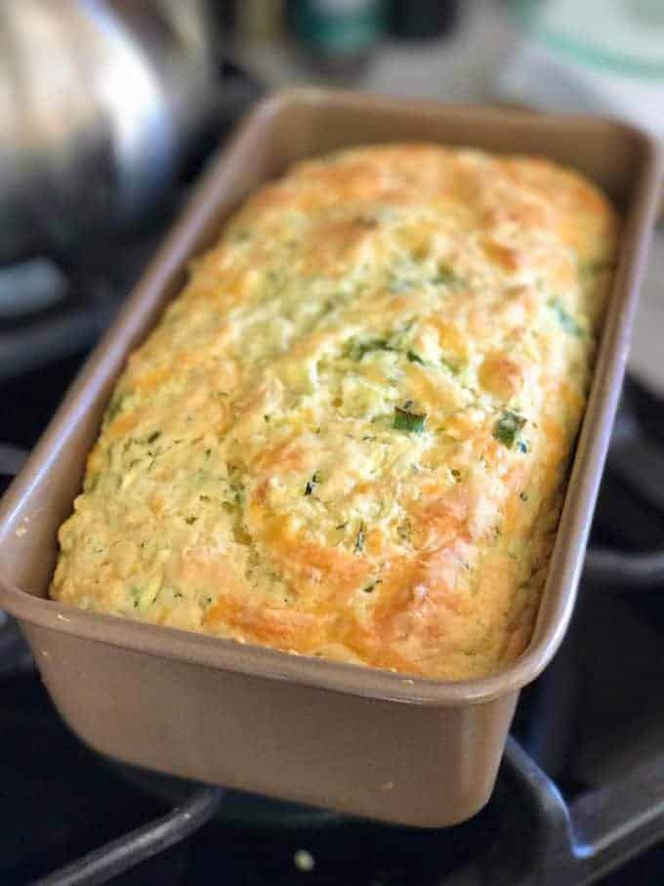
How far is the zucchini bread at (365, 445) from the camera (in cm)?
35.4
